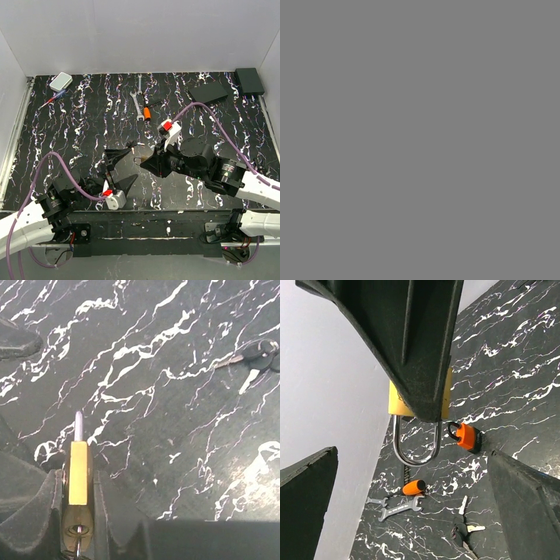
<question>Which is farther from the spot the photo was taken from, point x=76, y=288 or point x=129, y=380?</question>
<answer>point x=76, y=288</answer>
<question>At what distance from the camera does point x=27, y=382 appear in cm? Just the number.</question>
<answer>46.2</answer>
<question>Is it point x=88, y=320 or point x=1, y=500 that's closer to the camera?</question>
<answer>point x=1, y=500</answer>
